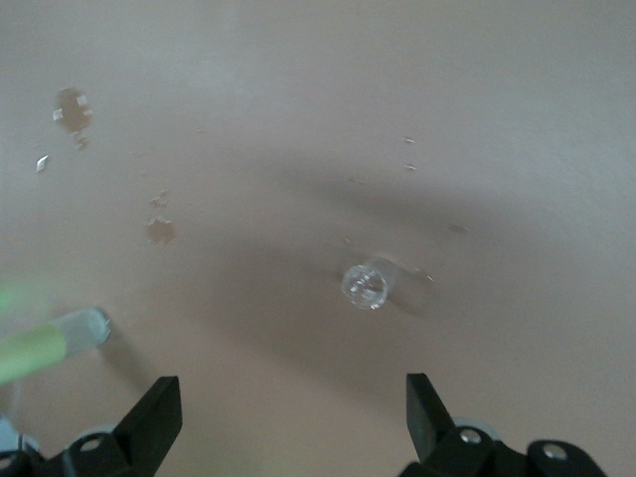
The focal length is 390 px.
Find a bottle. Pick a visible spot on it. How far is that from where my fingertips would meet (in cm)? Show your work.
Where the fingertips would meet: pixel (294, 380), depth ~ 16.4 cm
Bottle: pixel (27, 352), depth ~ 58.5 cm
Forward = object depth - fingertip depth = 58.5 - 16.4 = 42.1 cm
Right of the fingertips ~ -43.9 cm
Down from the fingertips ~ 11.3 cm
Total distance = sqrt(forward**2 + right**2 + down**2) = sqrt(42.1**2 + (-43.9)**2 + 11.3**2) = 61.9 cm
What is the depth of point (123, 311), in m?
0.69
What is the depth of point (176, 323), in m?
0.64
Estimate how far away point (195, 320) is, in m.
0.62
